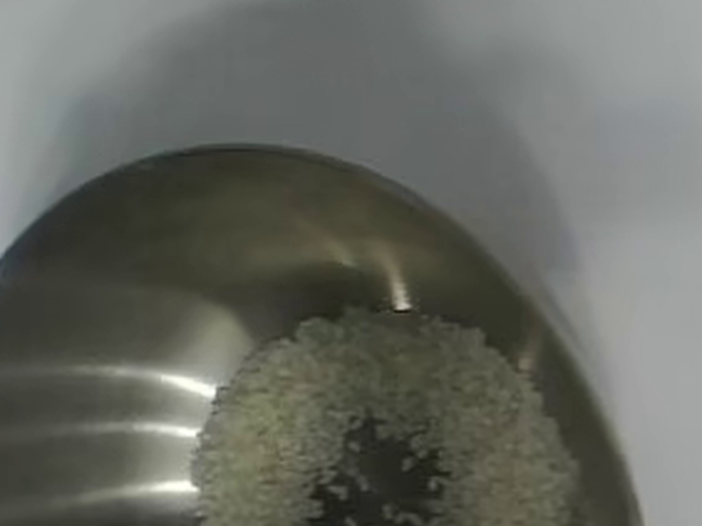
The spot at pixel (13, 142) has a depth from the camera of 455mm.
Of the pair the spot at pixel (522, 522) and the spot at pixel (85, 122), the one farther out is the spot at pixel (85, 122).
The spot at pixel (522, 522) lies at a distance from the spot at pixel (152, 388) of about 123mm.
